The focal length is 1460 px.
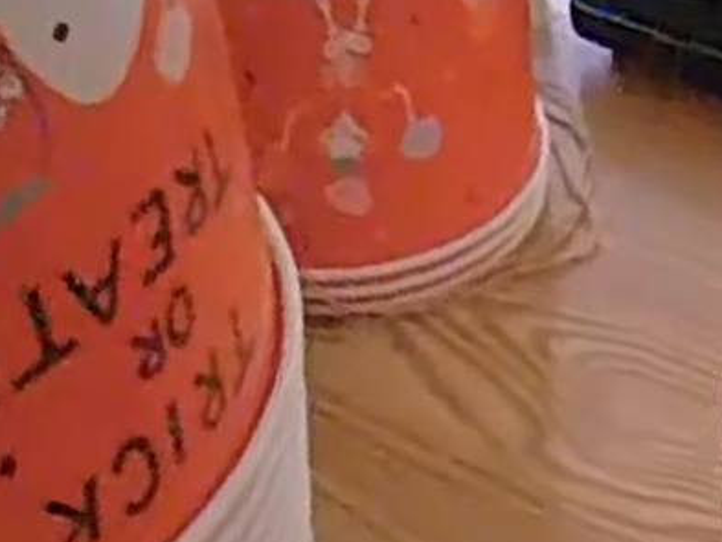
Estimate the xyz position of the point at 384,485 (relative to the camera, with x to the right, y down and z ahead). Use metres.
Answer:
(0.007, 0.067, 0.457)

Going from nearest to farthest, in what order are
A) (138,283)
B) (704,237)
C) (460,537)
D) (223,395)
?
1. (138,283)
2. (223,395)
3. (460,537)
4. (704,237)

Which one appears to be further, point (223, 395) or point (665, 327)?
point (665, 327)

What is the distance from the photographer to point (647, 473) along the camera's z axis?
462 mm

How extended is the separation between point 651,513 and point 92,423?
286 mm

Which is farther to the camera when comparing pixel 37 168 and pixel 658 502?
pixel 658 502

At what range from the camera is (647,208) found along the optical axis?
560 mm

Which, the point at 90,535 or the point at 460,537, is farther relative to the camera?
the point at 460,537

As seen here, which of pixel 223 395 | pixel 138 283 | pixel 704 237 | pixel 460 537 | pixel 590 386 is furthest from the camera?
pixel 704 237

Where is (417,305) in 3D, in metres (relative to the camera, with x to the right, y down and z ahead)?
(0.020, 0.012, 0.513)

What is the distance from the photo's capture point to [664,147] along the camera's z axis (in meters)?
0.58

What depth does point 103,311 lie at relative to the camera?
7.53 inches

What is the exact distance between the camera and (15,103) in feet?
0.55

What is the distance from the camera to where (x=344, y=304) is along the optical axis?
507 millimetres

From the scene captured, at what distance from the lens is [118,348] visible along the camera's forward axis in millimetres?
197

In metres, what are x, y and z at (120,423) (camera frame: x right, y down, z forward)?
(-0.034, 0.021, 0.203)

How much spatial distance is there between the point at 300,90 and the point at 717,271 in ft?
0.56

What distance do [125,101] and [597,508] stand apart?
0.30m

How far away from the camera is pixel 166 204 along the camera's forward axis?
0.653 ft

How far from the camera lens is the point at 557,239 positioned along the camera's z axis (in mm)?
544

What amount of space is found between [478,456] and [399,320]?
64mm

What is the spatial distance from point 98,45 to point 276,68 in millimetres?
290

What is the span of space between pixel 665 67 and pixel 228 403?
0.42 meters
